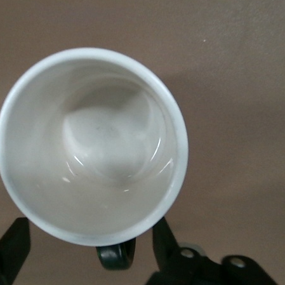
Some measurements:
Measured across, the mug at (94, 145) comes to 10 centimetres.
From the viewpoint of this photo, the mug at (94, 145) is 20 centimetres away.
